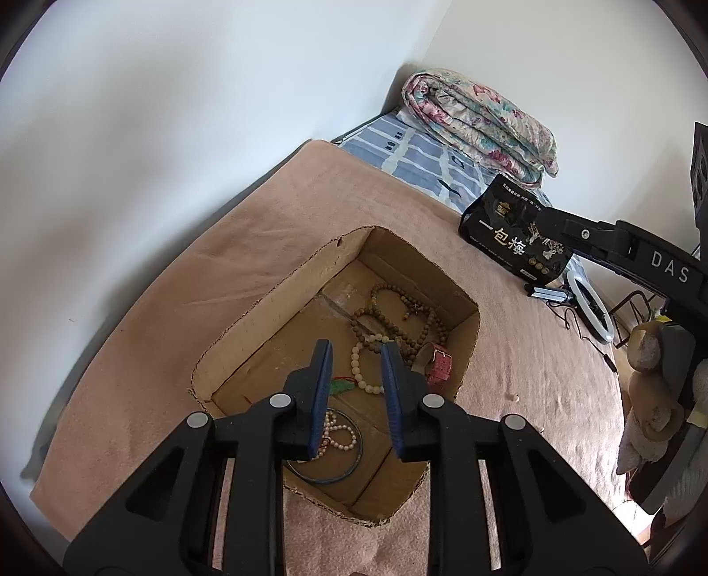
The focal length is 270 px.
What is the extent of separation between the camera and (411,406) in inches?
2.98

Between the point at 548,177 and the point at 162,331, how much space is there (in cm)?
176.5

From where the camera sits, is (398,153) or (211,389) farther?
(398,153)

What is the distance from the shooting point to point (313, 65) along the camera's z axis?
33.0 cm

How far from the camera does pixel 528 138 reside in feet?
2.611

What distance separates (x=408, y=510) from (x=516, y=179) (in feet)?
3.944

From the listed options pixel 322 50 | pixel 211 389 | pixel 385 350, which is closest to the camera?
pixel 385 350

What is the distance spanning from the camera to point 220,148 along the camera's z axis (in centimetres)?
26.7

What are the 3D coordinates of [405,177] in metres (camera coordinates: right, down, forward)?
(0.116, -0.235, 0.593)

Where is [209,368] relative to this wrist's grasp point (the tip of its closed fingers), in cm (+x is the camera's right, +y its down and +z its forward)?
(-10.3, 2.8, 3.6)

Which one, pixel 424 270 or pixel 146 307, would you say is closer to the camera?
pixel 146 307

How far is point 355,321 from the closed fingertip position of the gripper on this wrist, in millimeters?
152

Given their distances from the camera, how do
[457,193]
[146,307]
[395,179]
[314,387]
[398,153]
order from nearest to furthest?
[314,387] < [146,307] < [395,179] < [457,193] < [398,153]

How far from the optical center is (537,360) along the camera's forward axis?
35.8 centimetres

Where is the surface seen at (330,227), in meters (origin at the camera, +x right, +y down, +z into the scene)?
(-0.034, -0.072, 0.373)

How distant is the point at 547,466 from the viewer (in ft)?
0.142

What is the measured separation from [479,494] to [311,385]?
0.064 m

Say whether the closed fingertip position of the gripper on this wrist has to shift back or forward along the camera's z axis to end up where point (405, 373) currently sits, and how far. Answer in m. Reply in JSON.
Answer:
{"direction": "back", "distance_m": 0.038}

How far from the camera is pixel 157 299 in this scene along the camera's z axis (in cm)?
21.9

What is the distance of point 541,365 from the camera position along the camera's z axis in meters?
0.354

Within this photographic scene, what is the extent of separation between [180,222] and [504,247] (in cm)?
52.4

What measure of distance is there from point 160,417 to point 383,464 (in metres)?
0.198

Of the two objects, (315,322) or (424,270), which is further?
(424,270)

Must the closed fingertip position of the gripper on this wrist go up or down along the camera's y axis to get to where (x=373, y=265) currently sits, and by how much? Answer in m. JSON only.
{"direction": "up", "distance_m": 0.053}

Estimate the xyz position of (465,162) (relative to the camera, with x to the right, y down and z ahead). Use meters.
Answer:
(0.427, -0.451, 0.920)

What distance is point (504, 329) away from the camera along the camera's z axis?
1.223 feet

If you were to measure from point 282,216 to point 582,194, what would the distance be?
1744 mm
